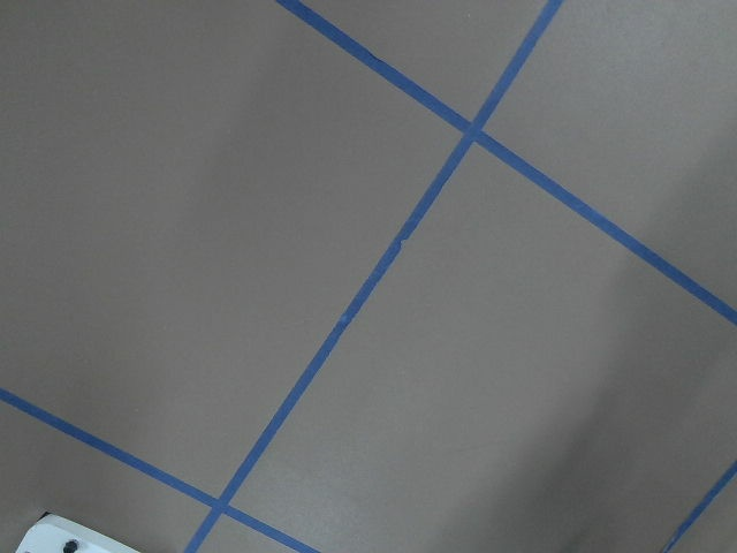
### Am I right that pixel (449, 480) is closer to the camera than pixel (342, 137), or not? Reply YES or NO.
NO

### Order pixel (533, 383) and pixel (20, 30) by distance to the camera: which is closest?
Between pixel (533, 383) and pixel (20, 30), the lens is nearest to pixel (20, 30).

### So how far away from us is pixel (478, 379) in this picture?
The range from the camera to pixel (478, 379) is 18.6 in.

